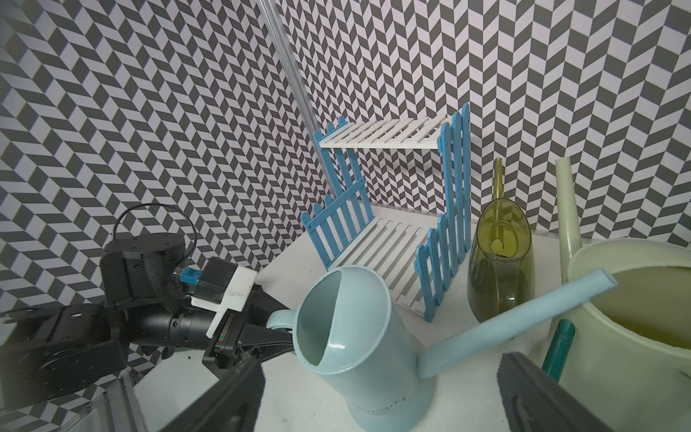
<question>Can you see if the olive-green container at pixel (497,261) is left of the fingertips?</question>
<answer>No</answer>
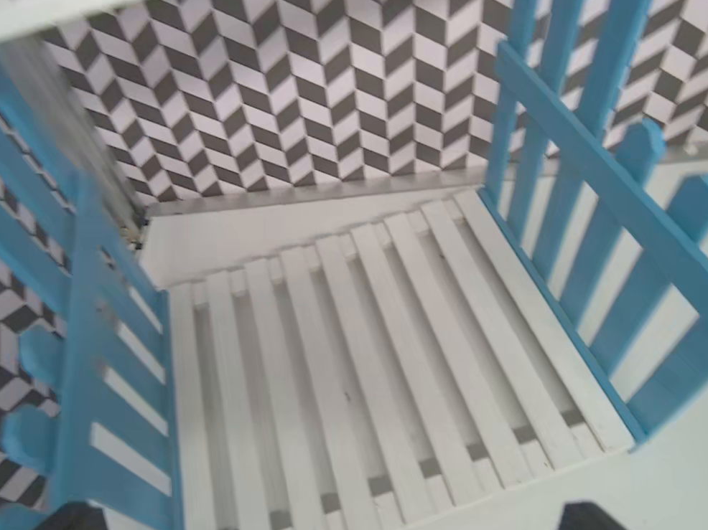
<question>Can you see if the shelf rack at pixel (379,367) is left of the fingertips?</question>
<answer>No</answer>
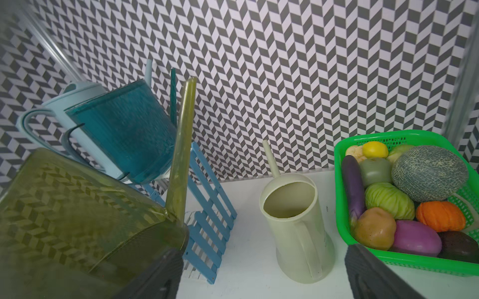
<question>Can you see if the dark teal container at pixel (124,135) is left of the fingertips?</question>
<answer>Yes</answer>
